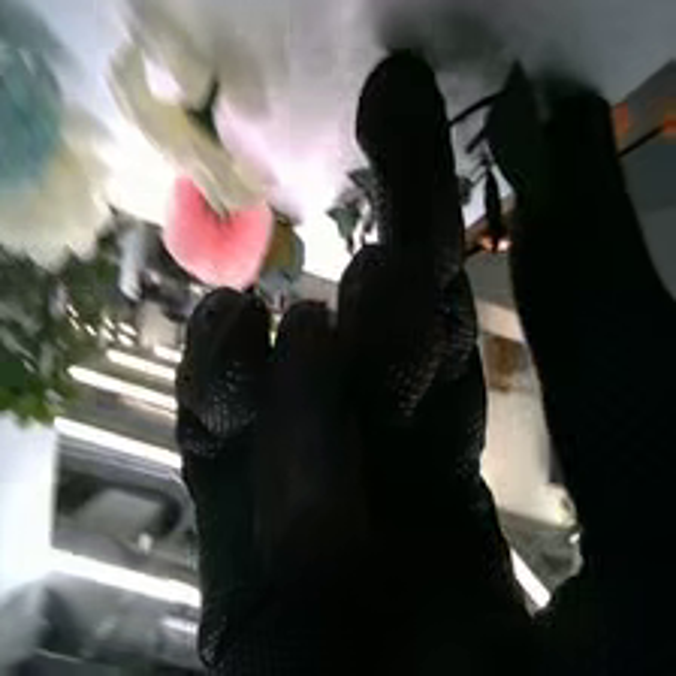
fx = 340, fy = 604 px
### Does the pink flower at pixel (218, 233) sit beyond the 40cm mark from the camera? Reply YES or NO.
NO

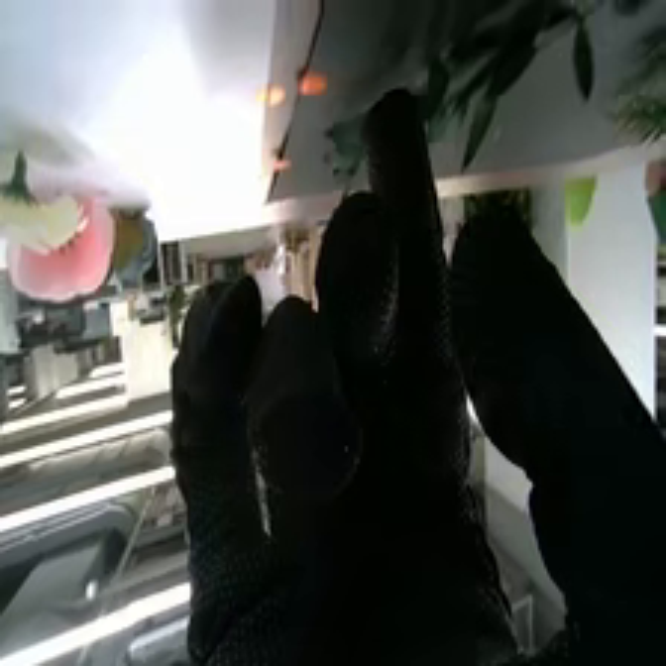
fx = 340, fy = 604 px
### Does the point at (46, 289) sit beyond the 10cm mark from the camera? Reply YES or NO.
YES

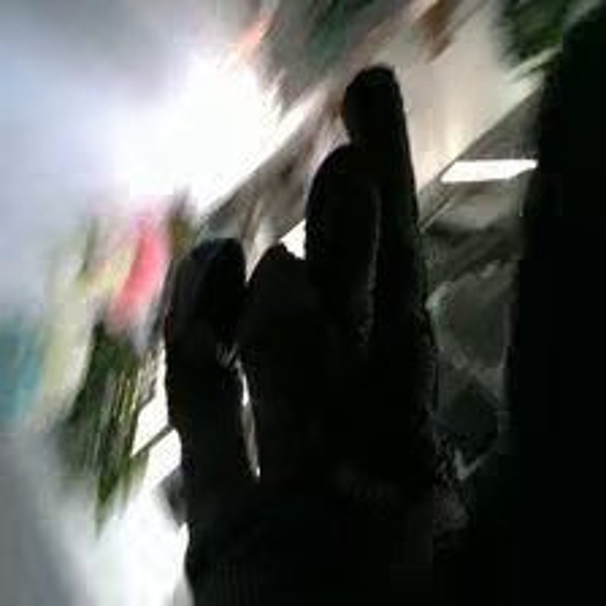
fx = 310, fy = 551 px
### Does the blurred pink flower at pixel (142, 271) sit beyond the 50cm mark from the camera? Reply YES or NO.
NO

